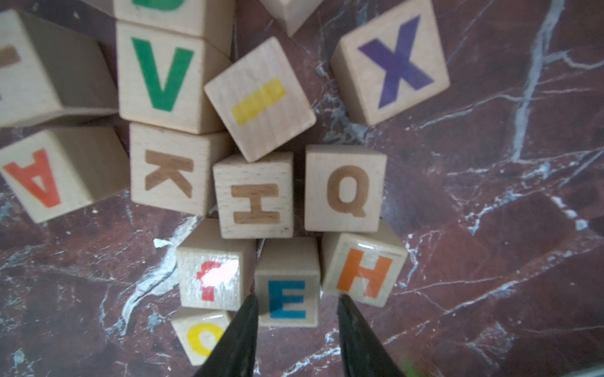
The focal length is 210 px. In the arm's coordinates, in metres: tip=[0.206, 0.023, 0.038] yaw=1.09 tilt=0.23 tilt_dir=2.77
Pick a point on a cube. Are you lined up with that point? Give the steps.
Cube: at (388, 64)
Spot straight below the gripper: (298, 305)
Offset right in the image ≈ 0.029 m
Offset up in the image ≈ 0.092 m
Image right, in the arm's axes = (cos(yaw), sin(yaw)) = (cos(1.09), sin(1.09)) = (0.462, 0.887)
Image up, in the arm's axes = (-sin(yaw), cos(yaw)) = (-0.887, 0.462)
Move = offset right × image right + offset up × image up = 0.029 × (0.462, 0.887) + 0.092 × (-0.887, 0.462) = (-0.068, 0.068) m
New position = tip + move = (0.206, 0.023) + (-0.068, 0.068) = (0.138, 0.091) m
Distance to move = √((-0.068)² + 0.068²) = 0.096 m
Lined up (within 0.02 m)? 0.096 ≥ 0.02, so no
